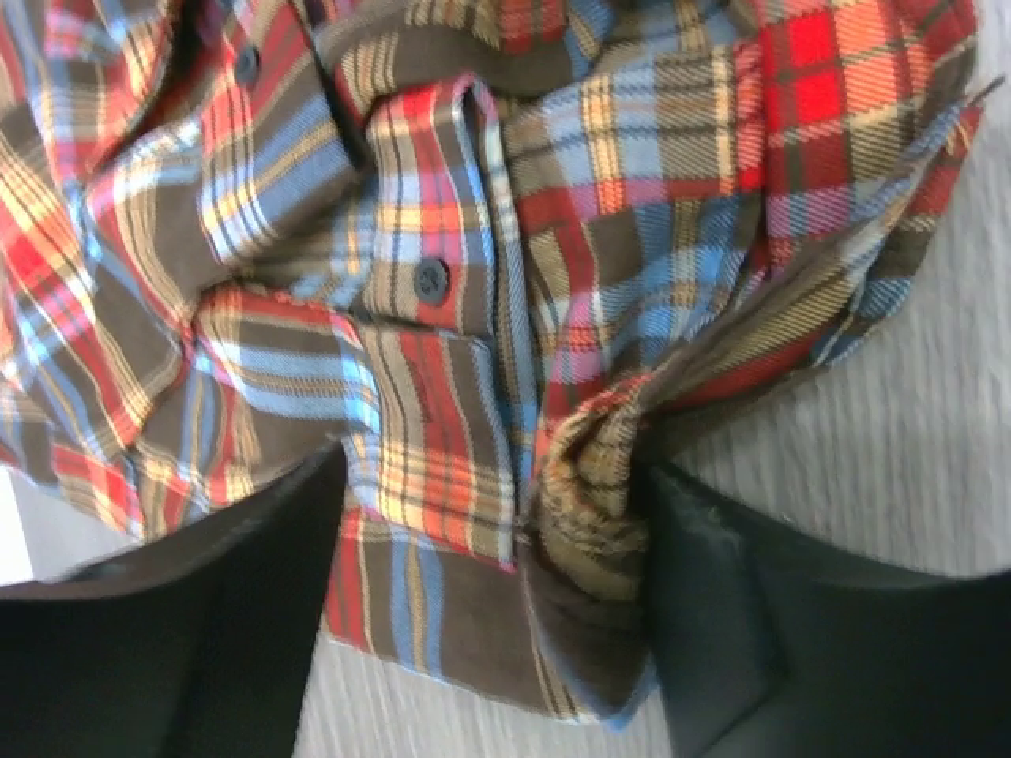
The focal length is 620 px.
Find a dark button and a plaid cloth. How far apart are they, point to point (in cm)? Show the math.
Dark button: pixel (433, 272), depth ≈ 14.9 cm
Plaid cloth: pixel (672, 201), depth ≈ 11.9 cm
Offset across the image ≈ 5.0 cm
Depth offset = 14.9 - 11.9 = 3.0 cm
Straight-line distance = √(offset across the image² + depth offset²) = √(5.0² + 3.0²) = 5.8 cm
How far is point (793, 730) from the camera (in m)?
0.07
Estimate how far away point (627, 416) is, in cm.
11.5
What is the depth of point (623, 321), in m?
0.13
